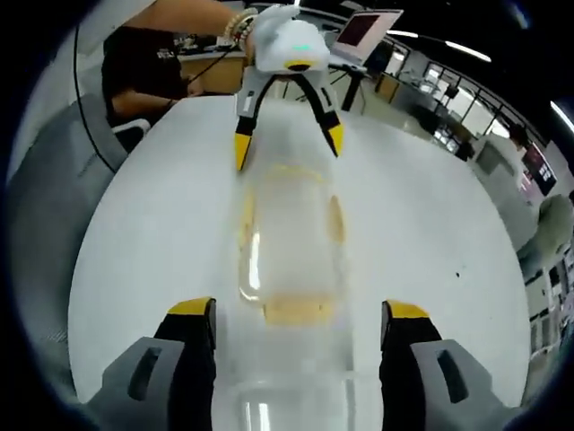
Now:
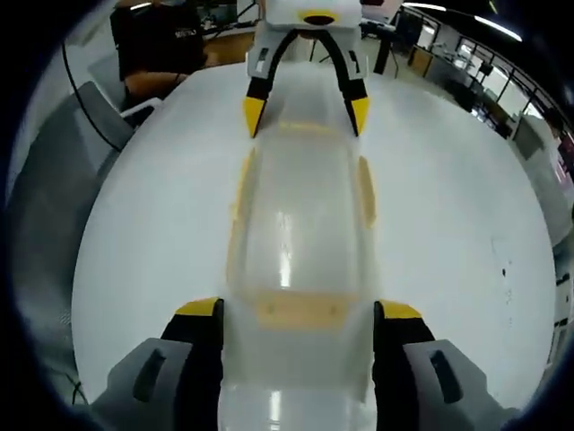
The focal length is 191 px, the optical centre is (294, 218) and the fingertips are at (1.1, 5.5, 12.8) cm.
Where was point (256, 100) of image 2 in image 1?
[243, 136]
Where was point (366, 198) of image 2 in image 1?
[338, 226]
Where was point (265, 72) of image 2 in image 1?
[251, 111]
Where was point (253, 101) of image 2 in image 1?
[241, 137]
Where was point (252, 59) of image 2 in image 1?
[240, 100]
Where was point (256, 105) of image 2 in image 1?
[244, 141]
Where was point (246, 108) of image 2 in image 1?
[235, 143]
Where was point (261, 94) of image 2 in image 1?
[247, 131]
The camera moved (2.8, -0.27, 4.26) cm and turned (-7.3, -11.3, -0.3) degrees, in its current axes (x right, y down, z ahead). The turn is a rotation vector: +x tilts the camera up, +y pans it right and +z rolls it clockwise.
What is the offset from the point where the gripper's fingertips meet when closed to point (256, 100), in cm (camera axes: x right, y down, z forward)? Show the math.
Match in image 1: (243, 136)
Lens distortion: too large to triangulate
Depth by eye ~ 16.7 cm
Right of the camera ~ -4.0 cm
Down from the camera ~ -12.3 cm
Offset = (right, down, depth) - fingertips = (-4.0, -12.3, 16.7) - (1.1, 5.5, 12.8) = (-5.1, -17.8, 3.9) cm
Between the fingers? no
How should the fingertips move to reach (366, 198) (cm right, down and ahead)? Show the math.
Match in image 1: (338, 226)
Lens distortion: too large to triangulate
Depth by eye ~ 16.6 cm
Right of the camera ~ 6.6 cm
Down from the camera ~ -1.8 cm
Offset = (right, down, depth) - fingertips = (6.6, -1.8, 16.6) - (1.1, 5.5, 12.8) = (5.5, -7.3, 3.8) cm
Between the fingers? no
